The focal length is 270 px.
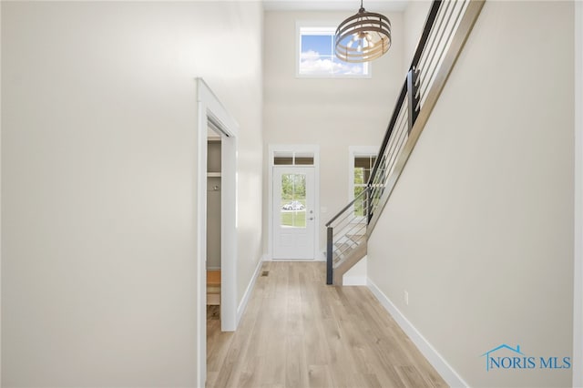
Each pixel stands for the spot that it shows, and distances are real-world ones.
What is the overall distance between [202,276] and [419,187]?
200cm

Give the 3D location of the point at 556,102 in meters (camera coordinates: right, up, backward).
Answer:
(1.17, 0.40, -1.18)

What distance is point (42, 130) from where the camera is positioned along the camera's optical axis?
2.11 ft

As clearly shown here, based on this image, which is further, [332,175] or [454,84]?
[332,175]

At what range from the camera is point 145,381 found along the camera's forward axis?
1.05 meters

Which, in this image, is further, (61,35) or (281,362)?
(281,362)

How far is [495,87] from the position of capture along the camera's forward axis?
5.07ft

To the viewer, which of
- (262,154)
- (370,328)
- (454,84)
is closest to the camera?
(454,84)

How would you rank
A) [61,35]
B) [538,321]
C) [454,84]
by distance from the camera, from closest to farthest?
1. [61,35]
2. [538,321]
3. [454,84]

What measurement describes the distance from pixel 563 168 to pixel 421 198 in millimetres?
1298

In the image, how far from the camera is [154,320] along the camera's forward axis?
3.76 feet

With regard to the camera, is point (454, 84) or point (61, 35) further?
point (454, 84)

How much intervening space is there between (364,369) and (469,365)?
29.0 inches

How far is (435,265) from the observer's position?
7.09 ft

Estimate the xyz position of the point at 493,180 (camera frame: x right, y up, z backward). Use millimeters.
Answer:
(1166, 76, -1546)

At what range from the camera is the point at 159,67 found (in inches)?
45.8

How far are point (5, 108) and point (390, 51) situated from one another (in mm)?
6713

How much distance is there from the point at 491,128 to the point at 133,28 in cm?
185

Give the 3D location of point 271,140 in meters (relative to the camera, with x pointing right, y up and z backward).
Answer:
(-0.42, 1.15, -5.77)

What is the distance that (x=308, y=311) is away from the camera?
125 inches

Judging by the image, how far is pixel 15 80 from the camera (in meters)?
0.59

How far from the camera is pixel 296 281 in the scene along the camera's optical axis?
430 cm

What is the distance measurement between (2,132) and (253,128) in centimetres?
380
